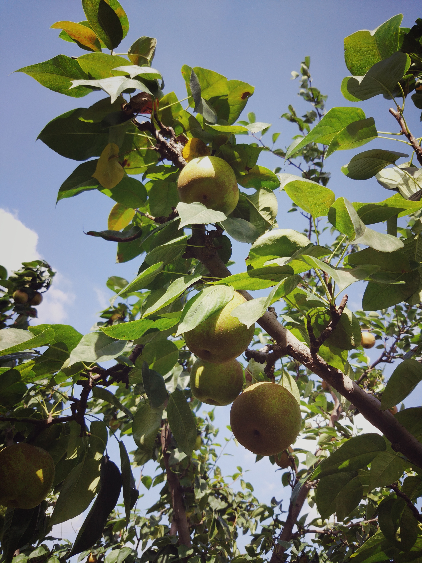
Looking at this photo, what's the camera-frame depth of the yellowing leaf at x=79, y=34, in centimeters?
60.9 cm
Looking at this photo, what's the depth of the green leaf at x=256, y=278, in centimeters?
45.6 cm
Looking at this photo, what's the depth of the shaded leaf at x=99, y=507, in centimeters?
53.5 cm
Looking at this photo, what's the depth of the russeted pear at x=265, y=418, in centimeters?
53.5 cm
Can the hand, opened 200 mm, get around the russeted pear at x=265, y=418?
Yep
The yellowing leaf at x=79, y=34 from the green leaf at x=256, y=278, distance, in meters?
0.428 m
